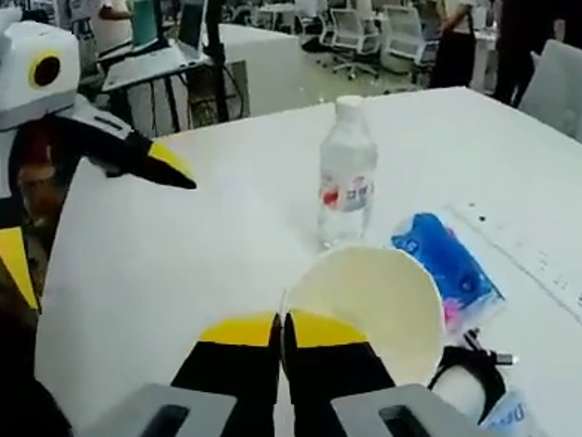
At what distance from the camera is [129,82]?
23.93 inches

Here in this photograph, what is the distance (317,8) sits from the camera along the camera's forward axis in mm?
4790

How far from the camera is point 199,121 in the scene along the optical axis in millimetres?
2013

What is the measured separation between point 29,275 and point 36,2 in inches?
184.79

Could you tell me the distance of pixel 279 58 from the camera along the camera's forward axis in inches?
79.14

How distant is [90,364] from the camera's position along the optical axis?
0.835 feet

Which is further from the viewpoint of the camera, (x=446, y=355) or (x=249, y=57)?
(x=249, y=57)

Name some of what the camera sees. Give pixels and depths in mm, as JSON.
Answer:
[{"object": "paper cup", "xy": [364, 307], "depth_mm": 145}]

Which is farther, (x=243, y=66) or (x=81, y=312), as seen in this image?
(x=243, y=66)

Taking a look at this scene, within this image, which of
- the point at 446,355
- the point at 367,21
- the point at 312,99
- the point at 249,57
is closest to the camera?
the point at 446,355

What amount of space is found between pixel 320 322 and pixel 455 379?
234 mm

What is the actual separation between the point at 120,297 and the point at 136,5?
161.5 centimetres

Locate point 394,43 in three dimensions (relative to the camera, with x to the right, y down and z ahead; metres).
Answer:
(1.157, -1.845, 2.924)

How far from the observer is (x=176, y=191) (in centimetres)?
49.6

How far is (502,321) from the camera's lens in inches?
11.27

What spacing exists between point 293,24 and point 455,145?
5.303m

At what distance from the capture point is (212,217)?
1.464 feet

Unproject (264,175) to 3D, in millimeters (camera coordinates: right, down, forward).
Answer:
(-44, -73, 532)
